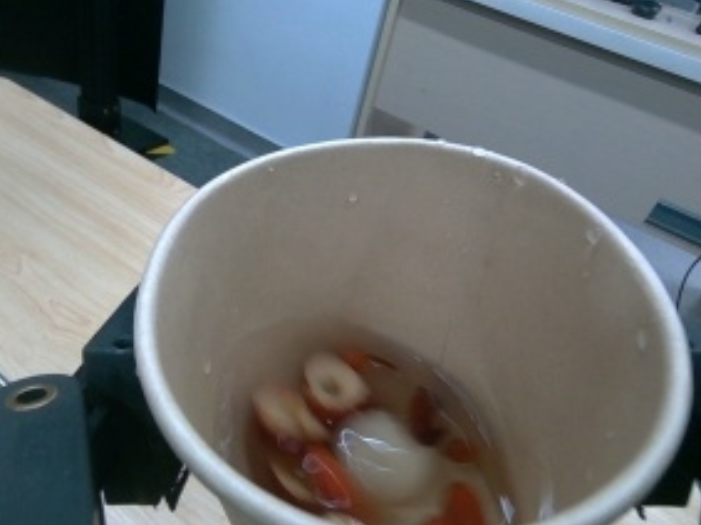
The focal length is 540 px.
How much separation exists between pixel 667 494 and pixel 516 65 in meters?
1.381

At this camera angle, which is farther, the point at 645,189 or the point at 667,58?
the point at 645,189

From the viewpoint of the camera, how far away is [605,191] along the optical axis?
134.2 cm

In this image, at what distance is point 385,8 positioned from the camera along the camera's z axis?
1.394 m

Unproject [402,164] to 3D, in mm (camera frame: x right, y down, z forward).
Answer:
(10, -19, 103)

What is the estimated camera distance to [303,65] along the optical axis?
1592 mm

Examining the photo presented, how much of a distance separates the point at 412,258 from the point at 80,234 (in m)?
0.393

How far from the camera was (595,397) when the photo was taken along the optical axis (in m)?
0.085

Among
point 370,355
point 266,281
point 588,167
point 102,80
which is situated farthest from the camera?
point 102,80

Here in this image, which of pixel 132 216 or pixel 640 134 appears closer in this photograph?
pixel 132 216

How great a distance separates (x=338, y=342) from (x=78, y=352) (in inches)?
10.94

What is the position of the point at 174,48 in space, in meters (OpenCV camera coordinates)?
(-0.607, -0.739, 1.811)

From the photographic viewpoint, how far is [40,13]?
1.486 meters

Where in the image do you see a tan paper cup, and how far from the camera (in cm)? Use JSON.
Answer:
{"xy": [414, 338], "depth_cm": 13.0}

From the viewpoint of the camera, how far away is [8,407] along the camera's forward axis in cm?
6.3

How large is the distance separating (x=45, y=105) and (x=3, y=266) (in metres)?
0.272

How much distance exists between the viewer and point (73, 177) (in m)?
0.488

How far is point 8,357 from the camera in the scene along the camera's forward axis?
0.329 m
